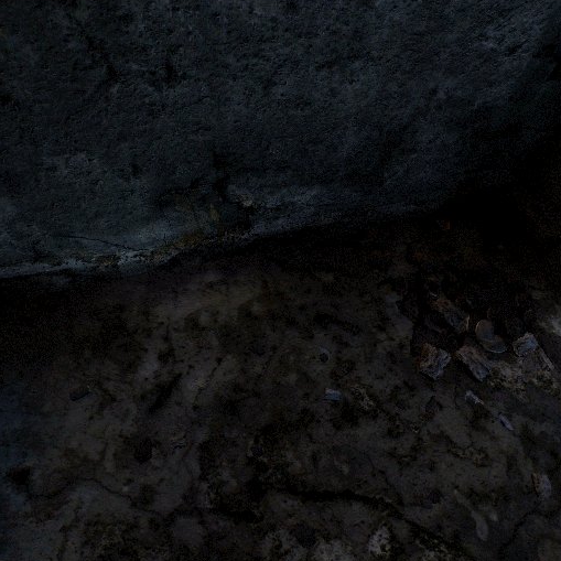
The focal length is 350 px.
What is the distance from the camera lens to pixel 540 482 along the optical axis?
3.07 m

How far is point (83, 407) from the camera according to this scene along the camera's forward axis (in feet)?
10.8

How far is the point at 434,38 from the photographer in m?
2.69

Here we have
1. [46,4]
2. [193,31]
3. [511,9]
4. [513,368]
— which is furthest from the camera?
[513,368]

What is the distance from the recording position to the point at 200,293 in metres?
4.00

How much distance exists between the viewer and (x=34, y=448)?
311 cm

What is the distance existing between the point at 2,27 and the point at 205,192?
5.46ft

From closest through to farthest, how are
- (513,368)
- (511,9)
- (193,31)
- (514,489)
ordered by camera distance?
(193,31)
(511,9)
(514,489)
(513,368)

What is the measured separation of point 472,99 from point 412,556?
4.06 metres

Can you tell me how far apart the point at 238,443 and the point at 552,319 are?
3859mm

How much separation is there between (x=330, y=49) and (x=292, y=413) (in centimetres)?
307

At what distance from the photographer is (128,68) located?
2.33m

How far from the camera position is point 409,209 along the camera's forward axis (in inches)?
178

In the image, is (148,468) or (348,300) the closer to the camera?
(148,468)

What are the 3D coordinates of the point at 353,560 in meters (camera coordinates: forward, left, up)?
(2.76, -0.58, -2.23)

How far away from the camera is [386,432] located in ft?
10.8

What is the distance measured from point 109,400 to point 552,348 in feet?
15.4

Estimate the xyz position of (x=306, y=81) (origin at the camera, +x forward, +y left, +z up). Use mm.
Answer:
(2712, -209, 1531)

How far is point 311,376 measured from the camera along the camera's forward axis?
3552mm

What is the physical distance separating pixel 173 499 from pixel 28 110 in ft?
10.0

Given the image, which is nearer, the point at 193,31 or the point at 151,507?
the point at 193,31

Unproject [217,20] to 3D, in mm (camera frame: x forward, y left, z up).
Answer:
(2234, 387, 1623)

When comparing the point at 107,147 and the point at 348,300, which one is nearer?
the point at 107,147
